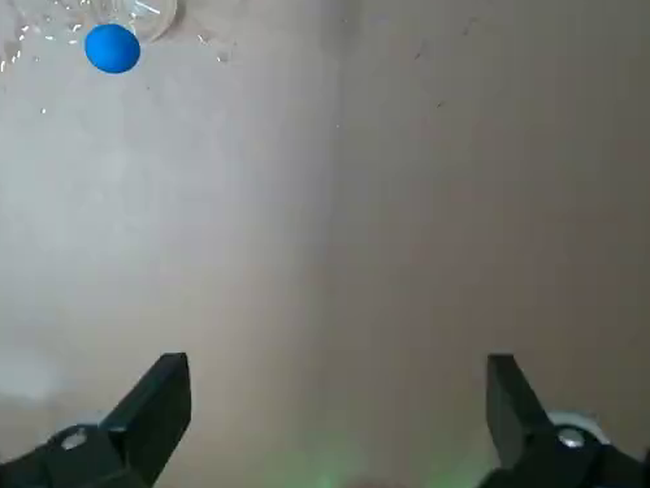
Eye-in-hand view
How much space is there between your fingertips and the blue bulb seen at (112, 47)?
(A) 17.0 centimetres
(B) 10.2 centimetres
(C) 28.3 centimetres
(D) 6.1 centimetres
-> C
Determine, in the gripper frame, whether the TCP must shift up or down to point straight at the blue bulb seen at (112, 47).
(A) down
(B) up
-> B
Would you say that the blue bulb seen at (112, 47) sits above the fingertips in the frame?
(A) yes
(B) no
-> A
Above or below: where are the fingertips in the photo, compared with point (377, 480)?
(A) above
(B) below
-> A
